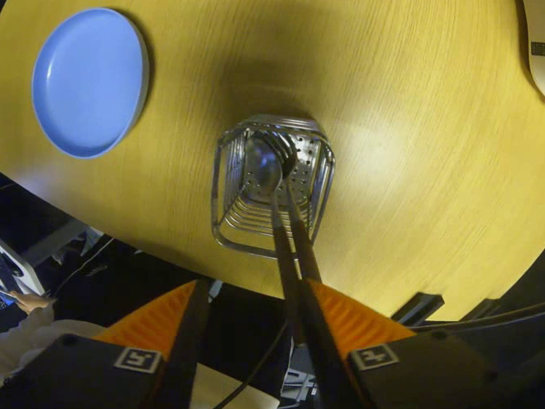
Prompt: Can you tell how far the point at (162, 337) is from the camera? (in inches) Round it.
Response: 3 in

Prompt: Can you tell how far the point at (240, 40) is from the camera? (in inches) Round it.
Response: 8 in

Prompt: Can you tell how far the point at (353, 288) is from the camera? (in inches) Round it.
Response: 13 in

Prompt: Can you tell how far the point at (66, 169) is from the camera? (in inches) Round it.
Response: 12 in

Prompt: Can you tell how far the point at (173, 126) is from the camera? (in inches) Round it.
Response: 10 in

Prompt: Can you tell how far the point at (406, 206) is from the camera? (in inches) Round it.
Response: 11 in

